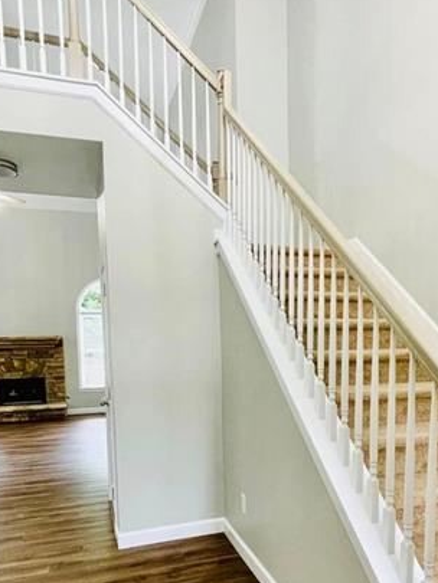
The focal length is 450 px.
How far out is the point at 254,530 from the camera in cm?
246

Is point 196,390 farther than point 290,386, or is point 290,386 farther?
point 196,390

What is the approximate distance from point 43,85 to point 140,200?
82 centimetres

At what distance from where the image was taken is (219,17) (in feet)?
17.2

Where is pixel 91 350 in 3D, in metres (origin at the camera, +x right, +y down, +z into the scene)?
(-2.58, 1.30, 9.11)

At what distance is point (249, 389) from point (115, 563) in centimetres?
143

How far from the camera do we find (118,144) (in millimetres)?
3088

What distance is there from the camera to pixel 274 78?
473cm

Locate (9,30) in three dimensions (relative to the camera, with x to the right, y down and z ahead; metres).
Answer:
(-1.56, -1.86, 3.88)

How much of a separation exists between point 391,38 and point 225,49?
7.22ft

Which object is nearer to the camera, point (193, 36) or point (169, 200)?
point (169, 200)

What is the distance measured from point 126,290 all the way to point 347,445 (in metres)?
1.82

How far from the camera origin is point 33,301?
8829mm

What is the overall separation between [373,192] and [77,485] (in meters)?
3.77

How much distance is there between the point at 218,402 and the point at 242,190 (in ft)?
4.64

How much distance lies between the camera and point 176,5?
19.8 feet

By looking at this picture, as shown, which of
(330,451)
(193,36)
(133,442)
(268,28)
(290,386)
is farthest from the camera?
(193,36)

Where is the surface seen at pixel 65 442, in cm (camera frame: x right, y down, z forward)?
(-223, 224, 626)

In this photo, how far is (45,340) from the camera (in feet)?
28.6

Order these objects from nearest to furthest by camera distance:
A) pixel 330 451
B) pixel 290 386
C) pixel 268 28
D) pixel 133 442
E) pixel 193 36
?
pixel 330 451, pixel 290 386, pixel 133 442, pixel 268 28, pixel 193 36

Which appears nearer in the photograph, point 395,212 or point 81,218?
point 395,212

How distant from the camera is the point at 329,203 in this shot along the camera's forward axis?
3.92m

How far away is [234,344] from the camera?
288 centimetres
